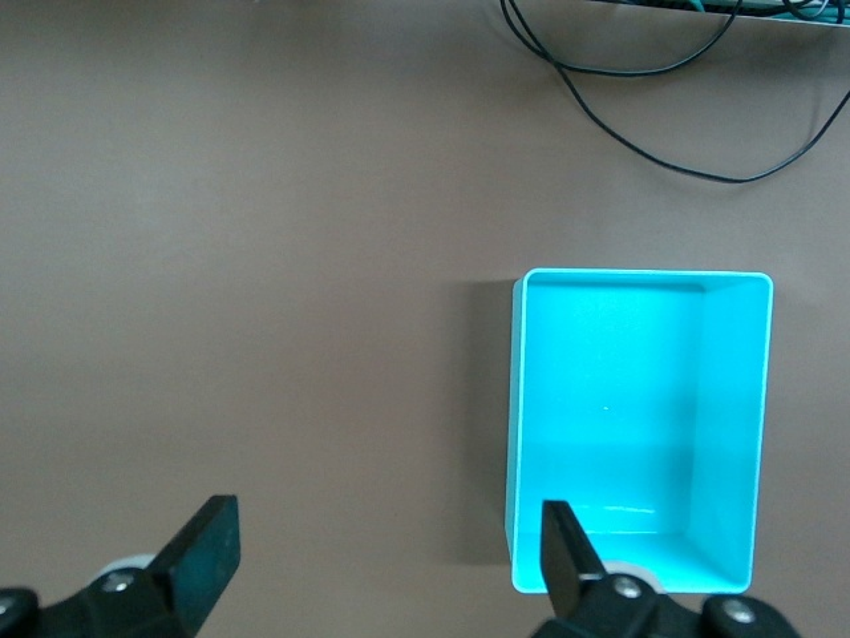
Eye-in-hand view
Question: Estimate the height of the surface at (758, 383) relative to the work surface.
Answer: Its height is 96 mm.

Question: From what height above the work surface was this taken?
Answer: It's 580 mm up.

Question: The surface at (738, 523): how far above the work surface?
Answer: It's 81 mm up.

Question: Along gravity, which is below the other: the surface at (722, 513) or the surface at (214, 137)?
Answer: It's the surface at (214, 137).

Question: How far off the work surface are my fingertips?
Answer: The drop is 420 mm.

